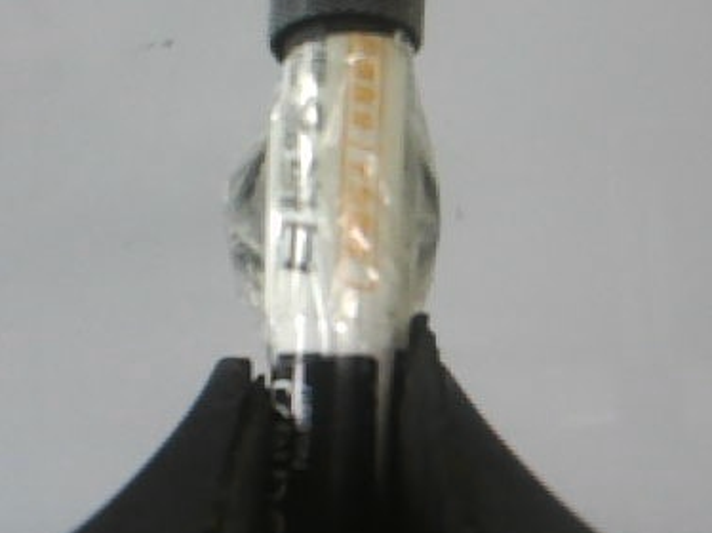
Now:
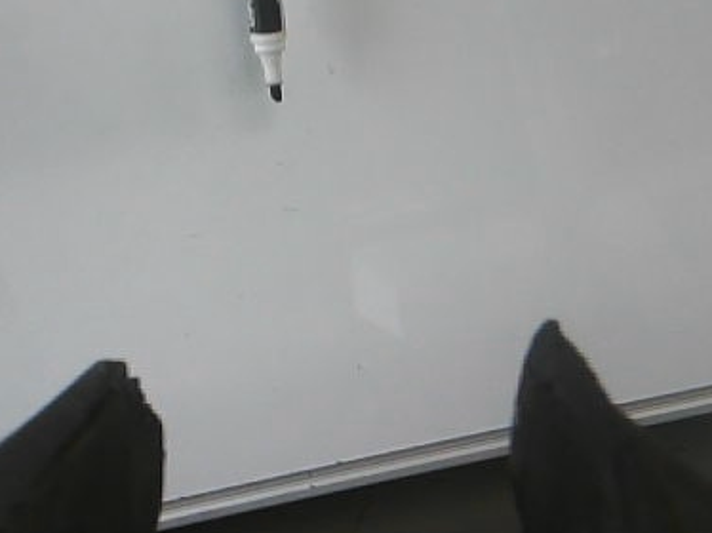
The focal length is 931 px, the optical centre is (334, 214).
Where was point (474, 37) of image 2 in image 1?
[672, 200]
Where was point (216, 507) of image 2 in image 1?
out of view
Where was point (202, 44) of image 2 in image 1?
hidden
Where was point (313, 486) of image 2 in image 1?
out of view
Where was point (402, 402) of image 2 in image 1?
out of view
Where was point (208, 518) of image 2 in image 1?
out of view
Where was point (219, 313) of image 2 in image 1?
hidden
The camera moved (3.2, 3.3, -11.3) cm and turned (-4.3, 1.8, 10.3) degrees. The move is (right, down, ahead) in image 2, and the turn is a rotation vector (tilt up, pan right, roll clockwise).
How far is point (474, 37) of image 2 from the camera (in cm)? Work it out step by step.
In image 1: (672, 200)
Lens distortion: small
With the camera's turn undone = (672, 200) rotated by (4.3, -1.8, -10.3) degrees = (627, 73)
Shift in x = 627 − 474 = 153 px
Pixels from centre = 627 − 334 = 293 px
Depth = (focal length × move right − pixels from centre × move ahead) / shift = (931 × 3.2 − 293 × (-11.3)) / 153 = (2979.2 − (-3310.9)) / 153 = 6290.1 / 153 = 41.1 cm
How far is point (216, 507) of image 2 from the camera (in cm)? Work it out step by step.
In image 1: out of view, so can't triangulate
Depth by eye ≈ 50.1 cm
